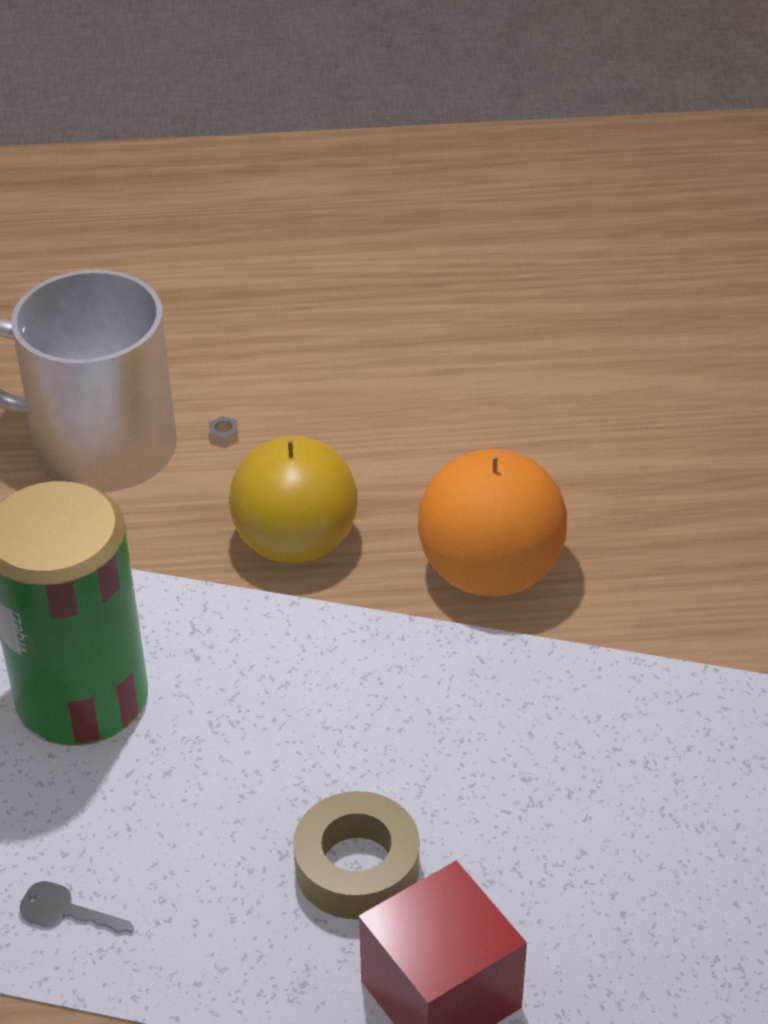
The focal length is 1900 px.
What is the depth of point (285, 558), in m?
0.99
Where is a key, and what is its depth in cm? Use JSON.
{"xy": [62, 906], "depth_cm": 85.7}
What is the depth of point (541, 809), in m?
0.90
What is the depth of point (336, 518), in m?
0.99
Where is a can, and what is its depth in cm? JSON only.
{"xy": [69, 614], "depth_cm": 85.9}
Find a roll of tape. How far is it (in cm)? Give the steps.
Pixel: (351, 823)
Opposite edges: (298, 884), (410, 816)
Size in pixels = √((410 - 298)² + (884 - 816)²) = 131 px
Physical size ≈ 6.0 cm
Depth = focal length × physical size / size in pixels = 1900 × 6.0 / 131 = 87.0 cm
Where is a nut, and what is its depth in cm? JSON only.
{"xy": [226, 429], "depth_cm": 109.3}
